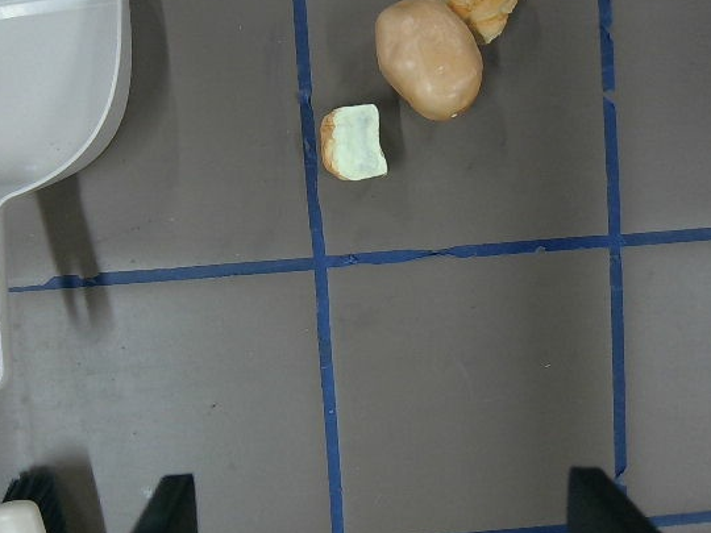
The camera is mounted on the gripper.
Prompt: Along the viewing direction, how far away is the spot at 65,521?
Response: approx. 0.490 metres

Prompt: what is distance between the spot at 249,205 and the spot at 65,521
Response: approx. 0.299 metres

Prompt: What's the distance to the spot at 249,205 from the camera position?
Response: approx. 0.477 metres

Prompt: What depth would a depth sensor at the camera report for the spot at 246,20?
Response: approx. 0.463 metres

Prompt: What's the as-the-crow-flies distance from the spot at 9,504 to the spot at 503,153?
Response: approx. 0.457 metres

